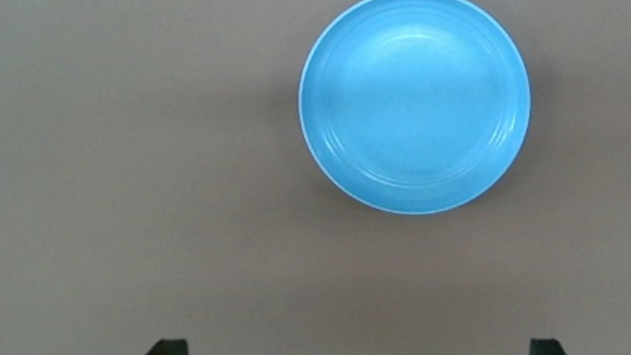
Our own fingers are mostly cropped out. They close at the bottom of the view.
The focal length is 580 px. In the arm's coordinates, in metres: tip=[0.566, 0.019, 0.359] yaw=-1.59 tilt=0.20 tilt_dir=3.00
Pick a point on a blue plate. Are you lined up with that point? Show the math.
Blue plate: pixel (416, 100)
Spot straight below the gripper: (394, 86)
Offset right in the picture ≈ 0.020 m
Offset up in the picture ≈ -0.013 m
Picture right, in the arm's axes = (cos(yaw), sin(yaw)) = (cos(-1.59), sin(-1.59)) = (-0.019, -1.000)
Picture up, in the arm's axes = (-sin(yaw), cos(yaw)) = (1.000, -0.019)
Move = offset right × picture right + offset up × picture up = 0.020 × (-0.019, -1.000) + (-0.013) × (1.000, -0.019) = (-0.013, -0.020) m
New position = tip + move = (0.566, 0.019) + (-0.013, -0.020) = (0.553, -0.001) m
Length of the move = √((-0.013)² + (-0.020)²) = 0.024 m
Lined up (within 0.02 m)? 0.024 ≥ 0.02, so no
